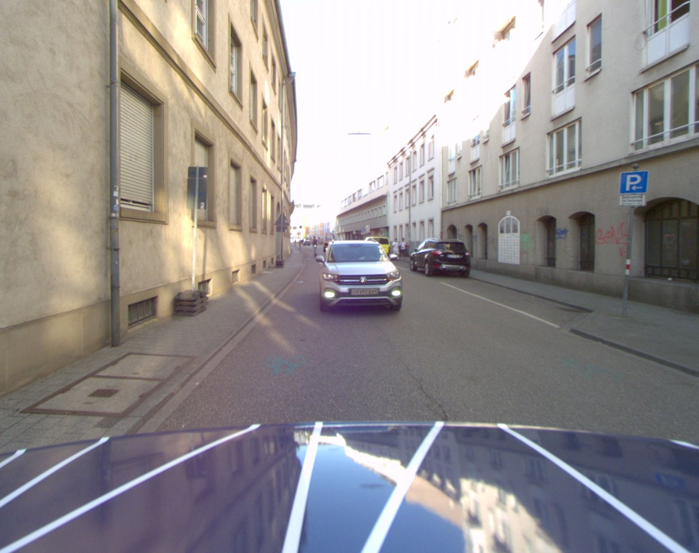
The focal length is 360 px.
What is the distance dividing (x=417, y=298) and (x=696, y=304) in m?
5.71

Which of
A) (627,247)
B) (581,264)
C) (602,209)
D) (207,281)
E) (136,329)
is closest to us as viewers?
(136,329)

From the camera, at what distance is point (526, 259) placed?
46.7 feet

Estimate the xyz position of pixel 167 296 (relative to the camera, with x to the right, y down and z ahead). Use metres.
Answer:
(-3.51, 0.38, 6.59)

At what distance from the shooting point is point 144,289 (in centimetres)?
576

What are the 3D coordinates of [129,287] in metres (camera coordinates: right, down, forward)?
(-3.45, 0.16, 5.31)

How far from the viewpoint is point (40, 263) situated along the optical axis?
361 centimetres

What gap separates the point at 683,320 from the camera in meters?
8.00

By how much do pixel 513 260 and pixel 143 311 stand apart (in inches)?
541

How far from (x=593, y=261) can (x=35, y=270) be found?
13.2m

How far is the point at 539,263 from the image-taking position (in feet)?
44.3

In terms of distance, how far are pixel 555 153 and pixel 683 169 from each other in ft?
15.2

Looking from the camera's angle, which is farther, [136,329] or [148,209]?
[148,209]

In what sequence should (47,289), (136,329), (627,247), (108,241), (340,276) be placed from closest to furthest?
(47,289), (108,241), (136,329), (340,276), (627,247)

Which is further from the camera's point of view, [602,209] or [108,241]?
[602,209]

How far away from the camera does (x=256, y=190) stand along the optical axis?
47.9 ft

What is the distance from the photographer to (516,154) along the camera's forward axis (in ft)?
48.6

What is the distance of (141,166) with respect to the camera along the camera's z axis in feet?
19.1

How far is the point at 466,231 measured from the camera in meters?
20.1

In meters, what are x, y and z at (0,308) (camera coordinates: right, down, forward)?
(-3.34, 0.31, 3.16)

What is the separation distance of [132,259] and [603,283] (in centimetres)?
1151

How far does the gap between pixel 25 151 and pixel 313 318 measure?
223 inches

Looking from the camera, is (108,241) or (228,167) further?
(228,167)
